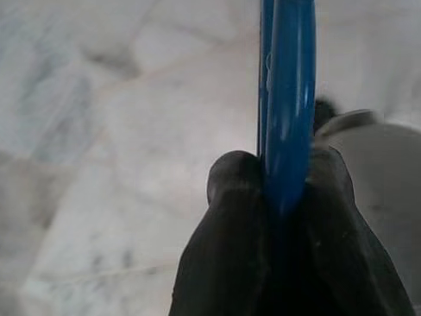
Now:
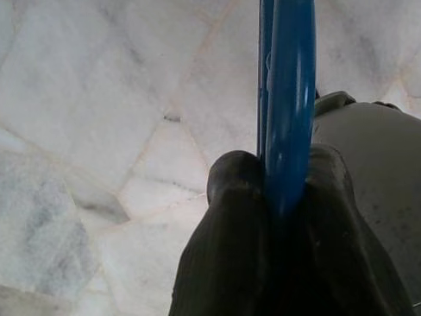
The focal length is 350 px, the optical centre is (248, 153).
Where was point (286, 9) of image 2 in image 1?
on the gripper
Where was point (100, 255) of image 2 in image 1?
[105, 116]
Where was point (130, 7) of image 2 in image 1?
out of view
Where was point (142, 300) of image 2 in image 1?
[147, 171]
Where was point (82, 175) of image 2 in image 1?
[92, 18]
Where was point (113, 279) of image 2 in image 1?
[117, 145]
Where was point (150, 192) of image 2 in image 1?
[167, 39]
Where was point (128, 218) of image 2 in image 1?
[139, 72]
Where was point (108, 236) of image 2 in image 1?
[115, 93]
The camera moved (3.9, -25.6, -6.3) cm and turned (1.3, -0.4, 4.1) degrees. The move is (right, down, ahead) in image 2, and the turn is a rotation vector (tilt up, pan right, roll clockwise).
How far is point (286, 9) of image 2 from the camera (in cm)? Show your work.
Match in image 1: it moves with the camera, so can't triangulate
Depth: about 6.3 cm
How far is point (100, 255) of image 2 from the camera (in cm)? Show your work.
Match in image 1: (105, 116)
Lens distortion: small
Without the rotation = (105, 116) rotated by (-1.3, 0.4, -4.1) degrees = (106, 134)
Disparity in y = 134 - 255 = -121 px
Pixels from centre = 134 - 153 = -19 px
Depth = (focal length * move down - pixels from centre * move ahead) / disparity = (350 * (-25.6) - (-19) * (-6.3)) / (-121) = (-8960 - 119.7) / (-121) = -9079.7 / (-121) = 75.0 cm
